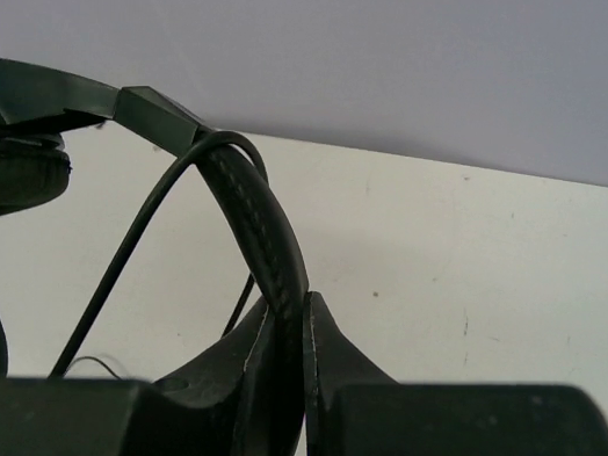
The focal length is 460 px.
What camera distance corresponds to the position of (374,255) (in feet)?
1.91

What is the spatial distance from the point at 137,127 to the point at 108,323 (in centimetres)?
56.9

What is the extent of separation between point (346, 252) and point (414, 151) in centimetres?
18.6

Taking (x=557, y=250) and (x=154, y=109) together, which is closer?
(x=154, y=109)

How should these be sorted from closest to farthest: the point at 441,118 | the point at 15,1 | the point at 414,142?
the point at 441,118 → the point at 414,142 → the point at 15,1

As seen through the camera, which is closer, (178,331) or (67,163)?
(67,163)

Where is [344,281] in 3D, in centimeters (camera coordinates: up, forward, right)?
(-6.8, 57.3, 5.1)

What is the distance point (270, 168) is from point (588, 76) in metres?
0.42

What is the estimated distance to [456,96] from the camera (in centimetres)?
55.0

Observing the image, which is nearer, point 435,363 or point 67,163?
point 67,163

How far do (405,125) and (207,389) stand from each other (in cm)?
59.2

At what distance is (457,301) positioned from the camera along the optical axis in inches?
20.69

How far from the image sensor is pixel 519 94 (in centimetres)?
51.2

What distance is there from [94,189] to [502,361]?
67.5cm

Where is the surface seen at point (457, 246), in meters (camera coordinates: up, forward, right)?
(-0.023, 0.562, 0.192)

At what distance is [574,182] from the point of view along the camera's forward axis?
0.57 m

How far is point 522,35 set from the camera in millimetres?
456

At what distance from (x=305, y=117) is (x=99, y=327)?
1.384 feet

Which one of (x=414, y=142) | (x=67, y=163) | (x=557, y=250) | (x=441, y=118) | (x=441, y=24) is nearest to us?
(x=67, y=163)

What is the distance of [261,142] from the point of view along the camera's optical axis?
73.8 centimetres

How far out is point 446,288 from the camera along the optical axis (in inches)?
21.14

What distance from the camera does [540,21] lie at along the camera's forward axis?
0.44 metres

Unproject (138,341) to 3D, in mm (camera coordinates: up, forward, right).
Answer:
(-151, 597, -219)
